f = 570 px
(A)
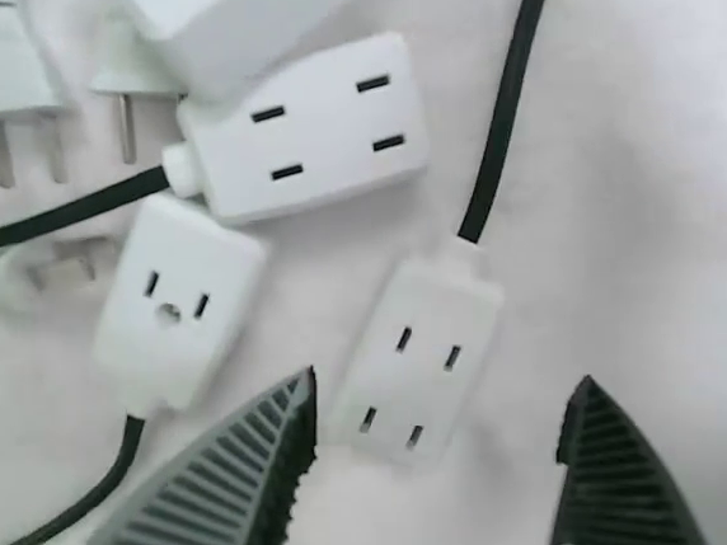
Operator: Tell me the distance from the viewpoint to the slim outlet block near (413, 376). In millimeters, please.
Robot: ~155mm
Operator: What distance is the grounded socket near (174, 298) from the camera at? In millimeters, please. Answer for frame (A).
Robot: ~140mm
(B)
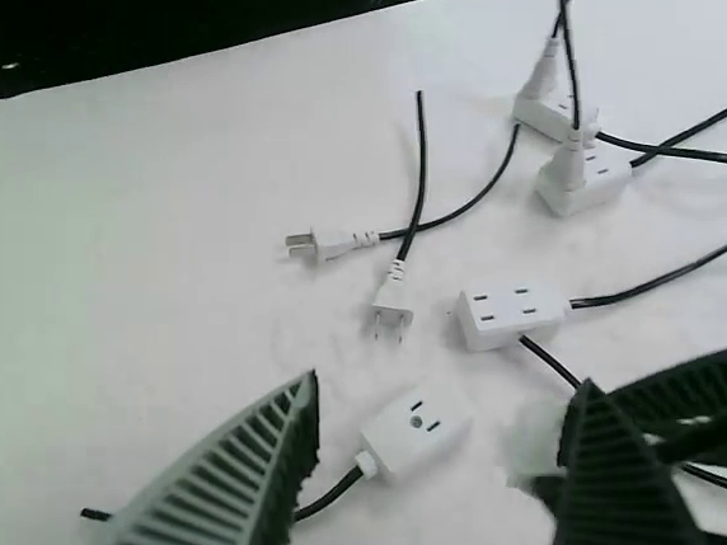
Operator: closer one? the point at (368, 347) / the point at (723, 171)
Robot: the point at (368, 347)
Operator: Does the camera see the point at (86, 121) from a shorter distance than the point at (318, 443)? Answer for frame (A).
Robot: yes
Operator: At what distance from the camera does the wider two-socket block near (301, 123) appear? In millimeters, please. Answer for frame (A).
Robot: ~128mm
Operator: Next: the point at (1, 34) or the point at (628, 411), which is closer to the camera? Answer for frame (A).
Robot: the point at (1, 34)
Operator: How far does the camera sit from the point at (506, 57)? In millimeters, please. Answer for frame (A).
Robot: ~140mm
